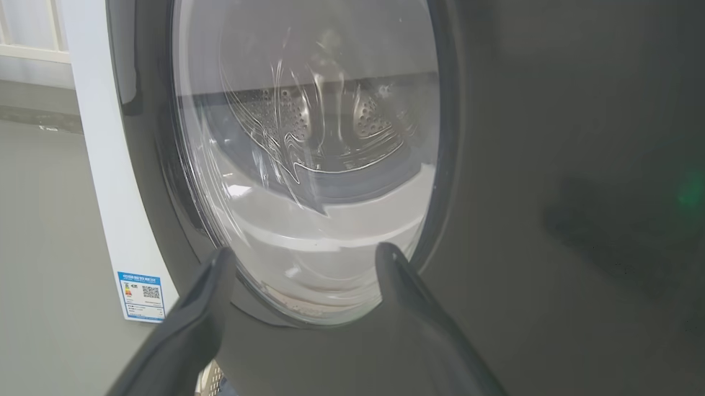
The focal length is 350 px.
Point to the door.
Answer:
[576,155]

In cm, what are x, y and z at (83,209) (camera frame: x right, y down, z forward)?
(-64.9, 3.1, 79.1)

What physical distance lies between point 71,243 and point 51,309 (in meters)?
0.19

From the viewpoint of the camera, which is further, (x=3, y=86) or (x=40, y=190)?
(x=3, y=86)

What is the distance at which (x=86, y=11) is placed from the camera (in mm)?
328

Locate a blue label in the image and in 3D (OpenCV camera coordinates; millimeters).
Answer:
(141,295), at (-333, 157, 532)

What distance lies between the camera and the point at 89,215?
77.8 centimetres

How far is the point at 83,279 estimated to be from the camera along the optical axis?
629mm

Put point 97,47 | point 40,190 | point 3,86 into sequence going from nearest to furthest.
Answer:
point 97,47 < point 40,190 < point 3,86

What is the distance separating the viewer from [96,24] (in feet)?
1.10

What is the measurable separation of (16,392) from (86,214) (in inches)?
17.45

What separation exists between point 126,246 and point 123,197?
0.09m

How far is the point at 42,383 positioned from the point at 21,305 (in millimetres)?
173

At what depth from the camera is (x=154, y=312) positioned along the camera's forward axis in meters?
0.55

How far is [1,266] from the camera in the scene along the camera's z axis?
604 millimetres

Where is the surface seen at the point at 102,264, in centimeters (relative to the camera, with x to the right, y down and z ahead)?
(-50.2, 13.6, 66.6)

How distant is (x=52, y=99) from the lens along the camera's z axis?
113.5 centimetres

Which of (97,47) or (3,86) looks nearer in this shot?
(97,47)

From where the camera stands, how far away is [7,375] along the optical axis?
1.493 feet
